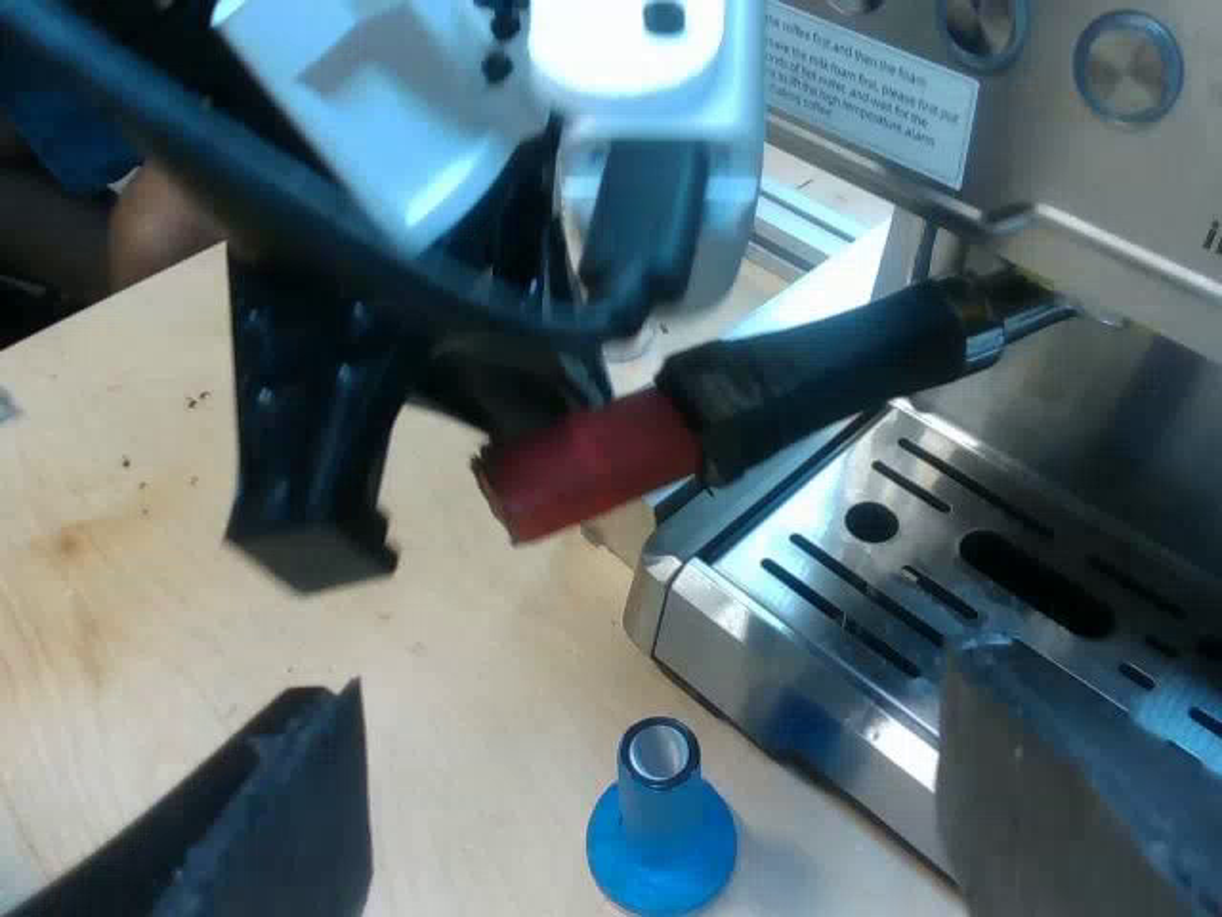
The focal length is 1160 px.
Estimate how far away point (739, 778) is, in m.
0.415
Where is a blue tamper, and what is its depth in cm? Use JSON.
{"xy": [659, 830], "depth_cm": 35.9}
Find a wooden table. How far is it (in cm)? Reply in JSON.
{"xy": [115, 535], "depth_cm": 50.2}
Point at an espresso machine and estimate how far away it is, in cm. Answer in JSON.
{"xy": [1070, 115], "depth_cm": 21.8}
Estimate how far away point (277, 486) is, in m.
0.189
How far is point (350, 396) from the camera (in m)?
0.195
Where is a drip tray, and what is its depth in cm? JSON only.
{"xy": [898, 554], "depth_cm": 40.8}
